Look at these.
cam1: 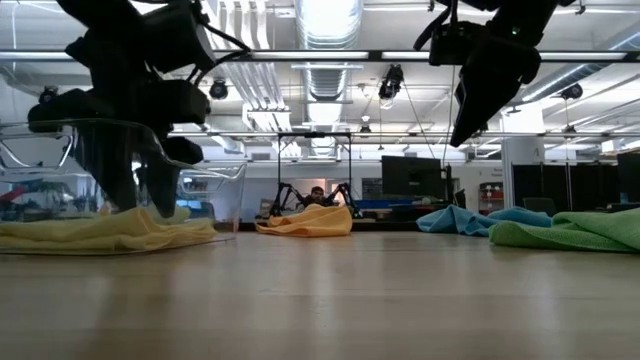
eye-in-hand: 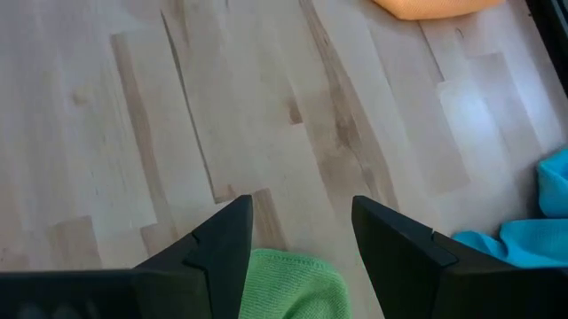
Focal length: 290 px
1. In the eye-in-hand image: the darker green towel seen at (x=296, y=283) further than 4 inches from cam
yes
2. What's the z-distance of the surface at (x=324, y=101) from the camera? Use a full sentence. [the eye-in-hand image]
Measured from the camera, the surface at (x=324, y=101) is 9.8 inches away.
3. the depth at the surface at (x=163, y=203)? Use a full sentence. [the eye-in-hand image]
Measured from the camera, the surface at (x=163, y=203) is 8.5 inches away.
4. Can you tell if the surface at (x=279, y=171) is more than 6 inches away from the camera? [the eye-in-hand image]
yes
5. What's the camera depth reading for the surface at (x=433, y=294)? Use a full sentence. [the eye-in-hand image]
In camera coordinates, the surface at (x=433, y=294) has a depth of 2.4 inches.
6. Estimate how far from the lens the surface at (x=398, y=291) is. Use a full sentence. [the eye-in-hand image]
As far as I can tell, the surface at (x=398, y=291) is 3.0 inches from the camera.
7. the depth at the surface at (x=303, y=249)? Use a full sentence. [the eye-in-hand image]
The image puts the surface at (x=303, y=249) at a depth of 8.9 inches.
